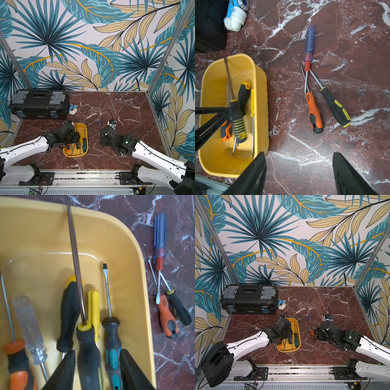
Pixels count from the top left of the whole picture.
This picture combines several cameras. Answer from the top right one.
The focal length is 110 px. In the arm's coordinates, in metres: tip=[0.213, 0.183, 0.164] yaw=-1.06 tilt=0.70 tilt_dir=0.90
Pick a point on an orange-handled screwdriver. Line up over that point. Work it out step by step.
Orange-handled screwdriver: pixel (315, 114)
Spot straight below the gripper: (320, 133)
Gap right in the image: about -0.008 m
Gap up in the image: about 0.038 m
Image right, in the arm's axes = (cos(yaw), sin(yaw)) = (cos(-1.06), sin(-1.06)) = (0.489, -0.872)
Image up, in the arm's axes = (-sin(yaw), cos(yaw)) = (0.872, 0.489)
Move = gap right * image right + gap up * image up = -0.008 * (0.489, -0.872) + 0.038 * (0.872, 0.489) = (0.029, 0.026) m
New position = tip + move = (0.213, 0.183) + (0.029, 0.026) = (0.242, 0.209) m
Length of the move = sqrt(0.029^2 + 0.026^2) = 0.039 m
Lined up to begin with (within 0.02 m)? 0.039 >= 0.02, so no
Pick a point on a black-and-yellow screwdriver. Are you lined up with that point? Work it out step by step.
Black-and-yellow screwdriver: pixel (335, 108)
Spot straight below the gripper: (320, 133)
Gap right in the image: about 0.033 m
Gap up in the image: about 0.050 m
Image right, in the arm's axes = (cos(yaw), sin(yaw)) = (cos(-1.06), sin(-1.06)) = (0.489, -0.872)
Image up, in the arm's axes = (-sin(yaw), cos(yaw)) = (0.872, 0.489)
Move = gap right * image right + gap up * image up = 0.033 * (0.489, -0.872) + 0.050 * (0.872, 0.489) = (0.060, -0.004) m
New position = tip + move = (0.213, 0.183) + (0.060, -0.004) = (0.273, 0.179) m
Length of the move = sqrt(0.060^2 + (-0.004)^2) = 0.060 m
Lined up (within 0.02 m)? 0.060 >= 0.02, so no
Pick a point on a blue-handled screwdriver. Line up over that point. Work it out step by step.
Blue-handled screwdriver: pixel (310, 42)
Spot straight below the gripper: (320, 133)
Gap right in the image: about -0.016 m
Gap up in the image: about 0.192 m
Image right, in the arm's axes = (cos(yaw), sin(yaw)) = (cos(-1.06), sin(-1.06)) = (0.489, -0.872)
Image up, in the arm's axes = (-sin(yaw), cos(yaw)) = (0.872, 0.489)
Move = gap right * image right + gap up * image up = -0.016 * (0.489, -0.872) + 0.192 * (0.872, 0.489) = (0.160, 0.108) m
New position = tip + move = (0.213, 0.183) + (0.160, 0.108) = (0.373, 0.291) m
Length of the move = sqrt(0.160^2 + 0.108^2) = 0.193 m
Lined up to begin with (within 0.02 m)? 0.193 >= 0.02, so no
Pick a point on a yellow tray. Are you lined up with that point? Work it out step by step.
Yellow tray: pixel (261, 94)
Spot straight below the gripper: (320, 133)
Gap right in the image: about -0.126 m
Gap up in the image: about 0.080 m
Image right, in the arm's axes = (cos(yaw), sin(yaw)) = (cos(-1.06), sin(-1.06)) = (0.489, -0.872)
Image up, in the arm's axes = (-sin(yaw), cos(yaw)) = (0.872, 0.489)
Move = gap right * image right + gap up * image up = -0.126 * (0.489, -0.872) + 0.080 * (0.872, 0.489) = (0.008, 0.149) m
New position = tip + move = (0.213, 0.183) + (0.008, 0.149) = (0.221, 0.332) m
Length of the move = sqrt(0.008^2 + 0.149^2) = 0.149 m
Lined up (within 0.02 m)? 0.149 >= 0.02, so no
